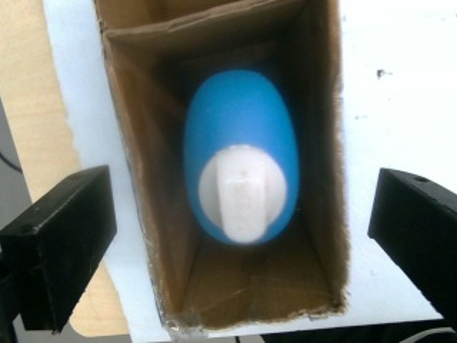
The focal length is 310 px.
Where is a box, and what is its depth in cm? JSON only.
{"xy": [224, 286], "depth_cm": 18.6}
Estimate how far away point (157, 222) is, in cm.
16.3
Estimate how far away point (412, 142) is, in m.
0.282
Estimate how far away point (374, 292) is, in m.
0.316
